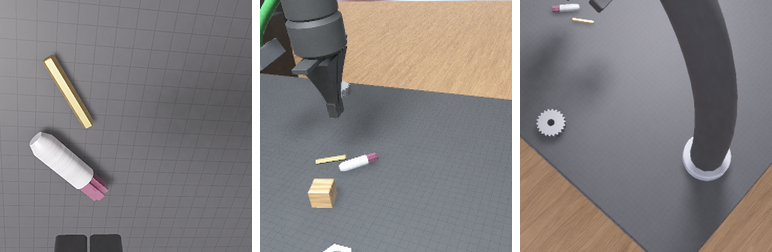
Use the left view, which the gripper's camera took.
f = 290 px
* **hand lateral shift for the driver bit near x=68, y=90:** Left by 1.0 centimetres.
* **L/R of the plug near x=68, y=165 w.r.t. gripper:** Left.
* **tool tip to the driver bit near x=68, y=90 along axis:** 7.4 centimetres.
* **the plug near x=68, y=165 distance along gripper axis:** 6.8 centimetres.
